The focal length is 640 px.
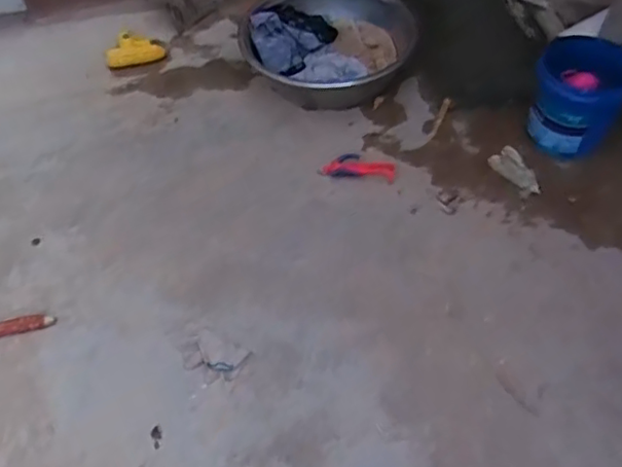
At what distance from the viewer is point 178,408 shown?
145.9cm

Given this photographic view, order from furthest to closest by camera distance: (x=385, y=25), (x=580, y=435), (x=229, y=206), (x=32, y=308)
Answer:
(x=385, y=25), (x=229, y=206), (x=32, y=308), (x=580, y=435)

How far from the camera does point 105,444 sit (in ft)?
4.65

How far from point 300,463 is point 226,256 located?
593 millimetres

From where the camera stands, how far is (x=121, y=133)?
2156 mm

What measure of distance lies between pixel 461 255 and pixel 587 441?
54.7 centimetres

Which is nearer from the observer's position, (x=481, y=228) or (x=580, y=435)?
(x=580, y=435)

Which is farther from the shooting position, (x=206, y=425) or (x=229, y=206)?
(x=229, y=206)

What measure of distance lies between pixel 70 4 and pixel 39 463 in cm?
179.7

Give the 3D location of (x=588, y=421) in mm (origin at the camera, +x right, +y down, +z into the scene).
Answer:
(630, 426, 1431)

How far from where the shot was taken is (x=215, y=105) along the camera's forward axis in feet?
7.15

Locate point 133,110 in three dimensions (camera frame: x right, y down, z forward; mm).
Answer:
(-610, -422, 2227)

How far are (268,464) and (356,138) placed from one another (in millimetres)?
1104

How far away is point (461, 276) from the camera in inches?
65.56

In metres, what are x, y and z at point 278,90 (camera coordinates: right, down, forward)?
(-0.111, -0.488, 2.186)

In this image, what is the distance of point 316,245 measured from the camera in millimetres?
1791

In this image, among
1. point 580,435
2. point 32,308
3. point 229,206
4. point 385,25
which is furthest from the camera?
point 385,25

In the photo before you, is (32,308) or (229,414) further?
(32,308)

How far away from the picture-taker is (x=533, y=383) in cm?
154.4

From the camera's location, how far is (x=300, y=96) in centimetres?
214.4

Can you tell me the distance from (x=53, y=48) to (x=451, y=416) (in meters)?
2.03

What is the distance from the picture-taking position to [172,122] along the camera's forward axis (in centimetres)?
214.0

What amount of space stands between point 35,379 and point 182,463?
427 mm
